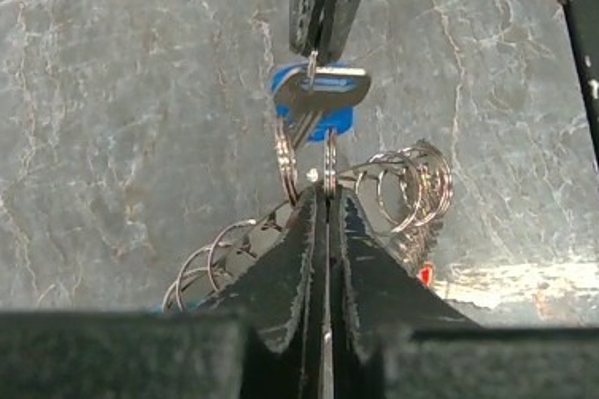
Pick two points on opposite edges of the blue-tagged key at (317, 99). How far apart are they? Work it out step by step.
True size ≈ 2.5 cm
Edges: (279, 112), (369, 82)
Apparent size = √((369 - 279)² + (112 - 82)²) = 95 px
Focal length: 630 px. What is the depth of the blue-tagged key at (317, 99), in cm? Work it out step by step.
Depth = focal length · true size / apparent size = 630 · 2.5 / 95 = 16.6 cm
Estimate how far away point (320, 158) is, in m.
0.337
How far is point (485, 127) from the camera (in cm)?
33.9
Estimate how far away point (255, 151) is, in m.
0.344
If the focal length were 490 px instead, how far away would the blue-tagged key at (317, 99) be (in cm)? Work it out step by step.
Depth = focal length · true size / apparent size = 490 · 2.5 / 95 = 12.9 cm
